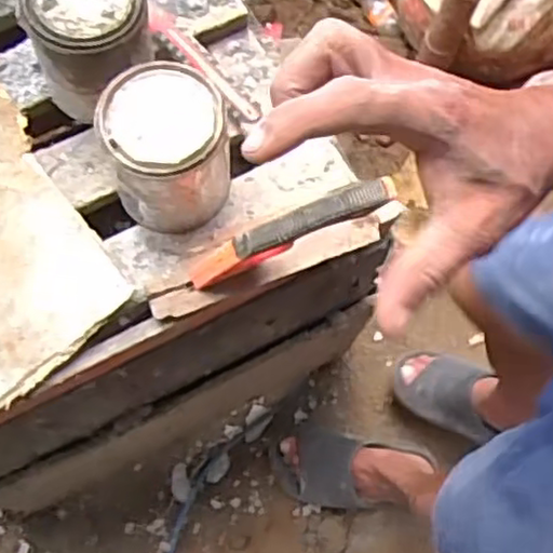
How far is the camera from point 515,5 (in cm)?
123.8

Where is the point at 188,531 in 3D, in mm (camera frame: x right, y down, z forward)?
(-145, 418, 1229)

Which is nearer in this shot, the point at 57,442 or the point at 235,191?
the point at 235,191

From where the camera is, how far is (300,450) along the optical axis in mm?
1199

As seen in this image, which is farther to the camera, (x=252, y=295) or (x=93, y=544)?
(x=93, y=544)

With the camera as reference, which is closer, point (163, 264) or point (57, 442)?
point (163, 264)

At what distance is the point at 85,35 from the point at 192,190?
16.1cm

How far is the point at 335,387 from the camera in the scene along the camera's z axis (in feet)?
4.115

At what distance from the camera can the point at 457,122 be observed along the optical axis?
31.8 cm

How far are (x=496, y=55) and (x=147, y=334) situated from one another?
917mm

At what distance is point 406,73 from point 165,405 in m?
0.632

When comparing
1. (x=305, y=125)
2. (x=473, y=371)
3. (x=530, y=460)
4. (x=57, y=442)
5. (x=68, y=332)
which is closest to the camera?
(x=305, y=125)

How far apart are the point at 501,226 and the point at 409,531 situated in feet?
3.183

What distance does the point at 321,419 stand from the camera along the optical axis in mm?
1249

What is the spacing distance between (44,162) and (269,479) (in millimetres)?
711

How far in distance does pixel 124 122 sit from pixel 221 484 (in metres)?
0.792

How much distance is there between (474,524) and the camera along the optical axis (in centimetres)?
63.6

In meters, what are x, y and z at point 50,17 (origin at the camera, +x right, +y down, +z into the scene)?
(-0.192, -0.220, 0.615)

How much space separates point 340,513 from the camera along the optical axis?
1214 mm

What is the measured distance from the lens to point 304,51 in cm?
31.8

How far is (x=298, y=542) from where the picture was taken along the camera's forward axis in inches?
48.06

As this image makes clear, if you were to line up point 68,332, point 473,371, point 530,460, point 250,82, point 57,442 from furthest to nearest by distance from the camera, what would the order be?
1. point 473,371
2. point 57,442
3. point 250,82
4. point 68,332
5. point 530,460

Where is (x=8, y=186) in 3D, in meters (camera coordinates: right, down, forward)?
(-0.252, -0.085, 0.686)
